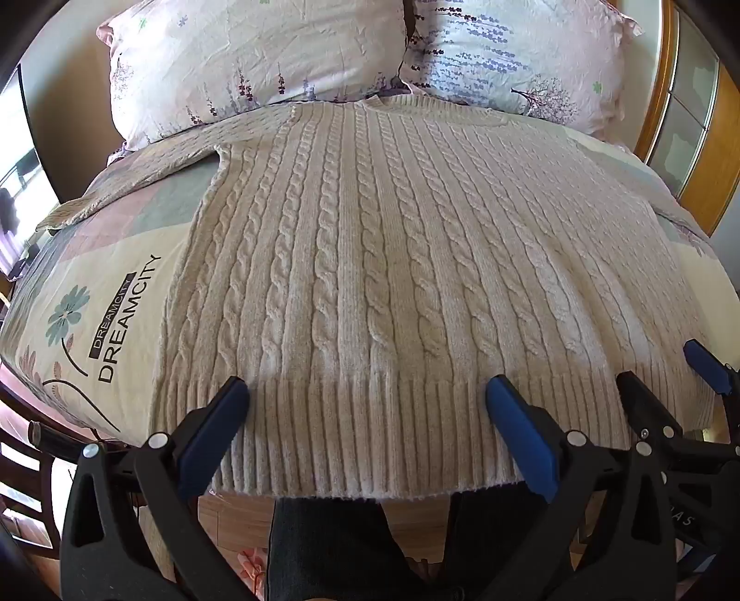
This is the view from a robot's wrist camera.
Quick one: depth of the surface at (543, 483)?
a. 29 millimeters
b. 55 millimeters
b.
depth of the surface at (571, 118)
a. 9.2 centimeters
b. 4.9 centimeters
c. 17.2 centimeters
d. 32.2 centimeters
d.
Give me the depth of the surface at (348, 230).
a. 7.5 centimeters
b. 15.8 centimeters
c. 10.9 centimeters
b.
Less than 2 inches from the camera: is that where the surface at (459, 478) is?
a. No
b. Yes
a.
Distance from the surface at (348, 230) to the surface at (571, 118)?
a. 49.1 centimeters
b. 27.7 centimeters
a.
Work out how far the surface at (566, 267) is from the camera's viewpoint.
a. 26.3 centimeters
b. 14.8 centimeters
b.
